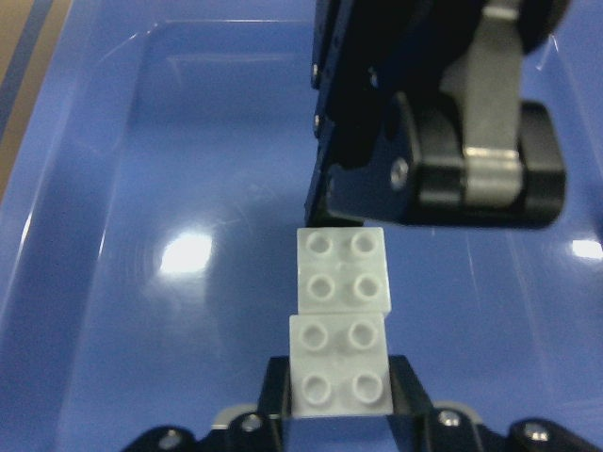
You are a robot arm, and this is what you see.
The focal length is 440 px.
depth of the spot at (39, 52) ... 9.2 inches.
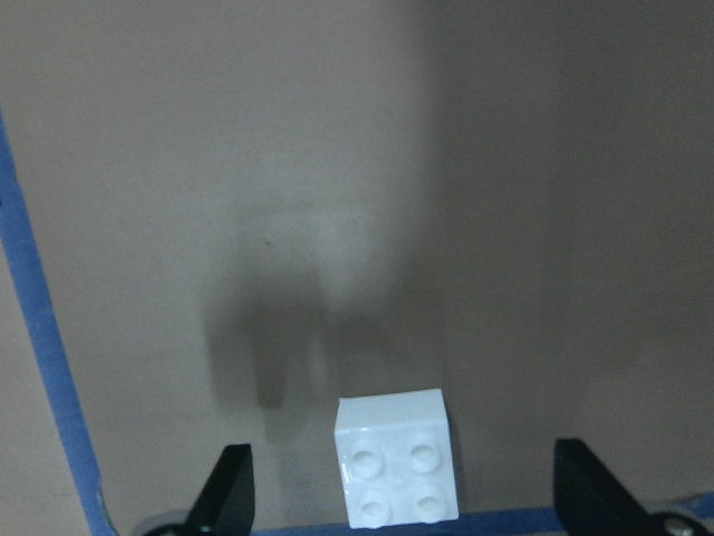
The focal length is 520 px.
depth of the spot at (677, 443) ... 6.4 inches.
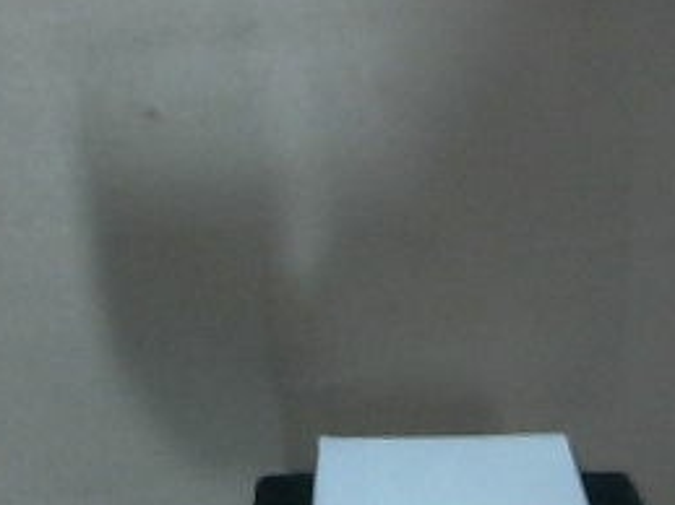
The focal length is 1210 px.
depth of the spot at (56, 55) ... 6.0 inches.
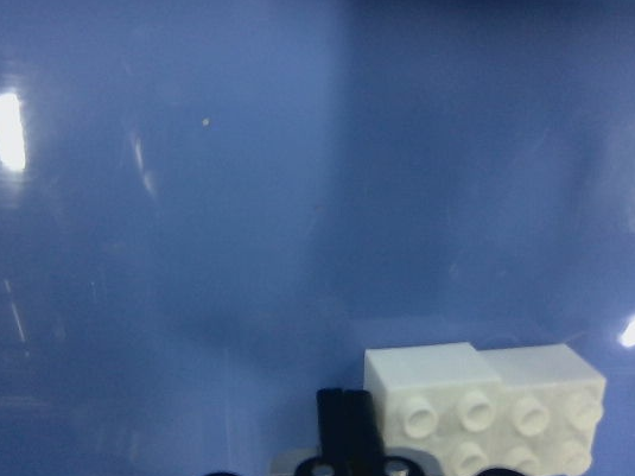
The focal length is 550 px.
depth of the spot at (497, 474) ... 4.3 inches.
